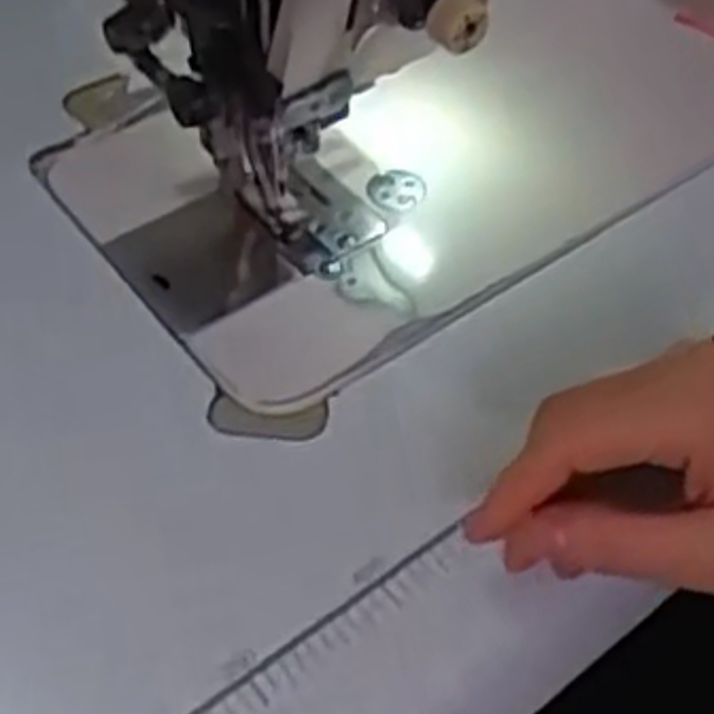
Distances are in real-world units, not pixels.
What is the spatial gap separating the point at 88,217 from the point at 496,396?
186mm

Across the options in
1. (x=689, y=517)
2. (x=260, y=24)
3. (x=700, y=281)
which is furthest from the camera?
(x=700, y=281)

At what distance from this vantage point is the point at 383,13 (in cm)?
43.1

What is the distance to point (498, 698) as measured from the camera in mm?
416

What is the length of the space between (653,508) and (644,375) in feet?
0.134

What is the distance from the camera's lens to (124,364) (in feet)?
1.562

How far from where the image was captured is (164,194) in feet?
1.785

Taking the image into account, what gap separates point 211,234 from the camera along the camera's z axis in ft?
1.815

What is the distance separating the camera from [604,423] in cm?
39.1

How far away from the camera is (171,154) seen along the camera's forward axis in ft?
1.867

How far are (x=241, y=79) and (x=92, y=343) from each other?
0.112 metres

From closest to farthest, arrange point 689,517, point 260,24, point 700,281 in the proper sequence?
point 689,517 → point 260,24 → point 700,281

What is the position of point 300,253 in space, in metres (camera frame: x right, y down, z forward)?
(-0.023, -0.043, 0.526)

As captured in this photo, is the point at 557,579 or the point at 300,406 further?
the point at 300,406

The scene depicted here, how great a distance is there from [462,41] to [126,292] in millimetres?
168

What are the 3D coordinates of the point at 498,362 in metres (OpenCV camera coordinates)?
(0.054, 0.002, 0.490)

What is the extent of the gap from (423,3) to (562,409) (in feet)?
0.484

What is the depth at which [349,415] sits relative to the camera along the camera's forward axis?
0.468 meters

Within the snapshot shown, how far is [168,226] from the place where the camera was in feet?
1.769

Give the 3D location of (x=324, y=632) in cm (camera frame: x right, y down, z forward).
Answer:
(-1.0, 8.4, 41.1)

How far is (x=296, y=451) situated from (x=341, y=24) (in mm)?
153

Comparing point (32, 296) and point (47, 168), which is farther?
point (47, 168)

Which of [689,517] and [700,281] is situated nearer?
[689,517]
